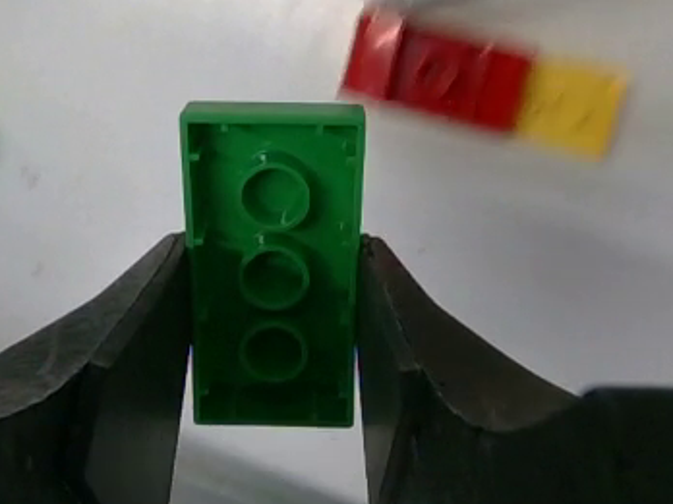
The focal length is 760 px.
In the horizontal range covered by the green lego at (271, 170) and the yellow brick at (571, 103), is the green lego at (271, 170) at the right or left end?
a) left
b) right
Answer: a) left
To carry something from the yellow brick at (571, 103) over to the green lego at (271, 170), which direction in the camera image does the arm travel, left or right?
a) left
b) right
Answer: a) left
If the green lego at (271, 170) and the yellow brick at (571, 103) were lined up directly in front of the lens without changing how far each is from it, which would stay fully visible, the yellow brick at (571, 103) or the green lego at (271, 170)?
a) the green lego
b) the yellow brick
Answer: a) the green lego
